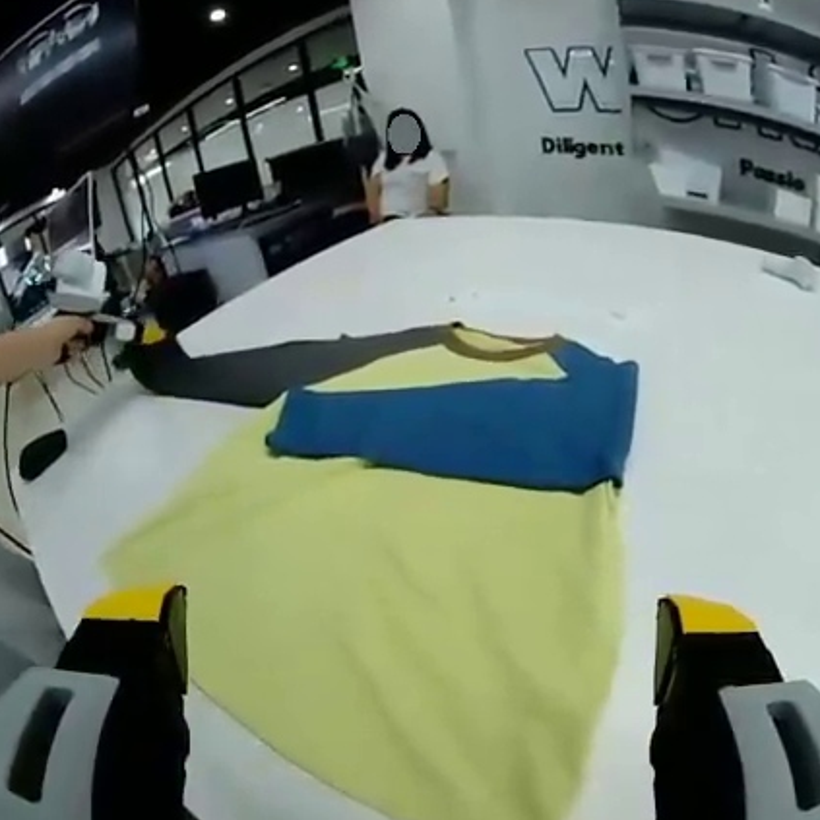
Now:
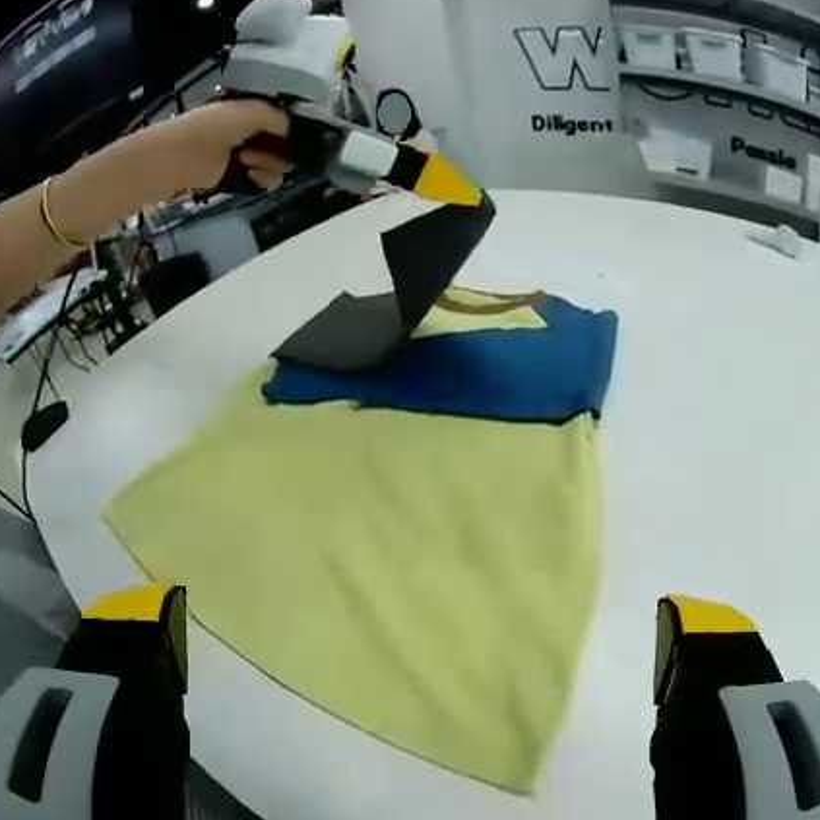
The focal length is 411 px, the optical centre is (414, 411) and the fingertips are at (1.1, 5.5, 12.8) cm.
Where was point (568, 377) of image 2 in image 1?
[589, 437]
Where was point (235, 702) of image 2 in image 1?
[237, 770]
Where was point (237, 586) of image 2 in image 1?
[240, 654]
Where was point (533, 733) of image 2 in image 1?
[545, 815]
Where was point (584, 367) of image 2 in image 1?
[605, 426]
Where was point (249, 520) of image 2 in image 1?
[253, 586]
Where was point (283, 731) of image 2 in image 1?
[289, 801]
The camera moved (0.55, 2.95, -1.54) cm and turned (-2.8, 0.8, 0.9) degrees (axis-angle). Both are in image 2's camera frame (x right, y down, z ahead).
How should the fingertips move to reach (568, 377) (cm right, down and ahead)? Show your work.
Match in image 1: (589, 437)
Lens distortion: too large to triangulate
Depth ≈ 30.8 cm
Right of the camera ≈ 12.2 cm
Down from the camera ≈ -2.7 cm
Offset = (right, down, depth) − fingertips = (12.2, -2.7, 30.8) − (1.1, 5.5, 12.8) = (11.1, -8.2, 18.0) cm
Would the fingertips close on that exact spot? no
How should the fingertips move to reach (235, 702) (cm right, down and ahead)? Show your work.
Match in image 1: (237, 770)
Lens distortion: too large to triangulate
Depth ≈ 15.8 cm
Right of the camera ≈ -9.3 cm
Down from the camera ≈ 15.1 cm
Offset = (right, down, depth) − fingertips = (-9.3, 15.1, 15.8) − (1.1, 5.5, 12.8) = (-10.4, 9.6, 3.0) cm
Would the fingertips close on that exact spot? no
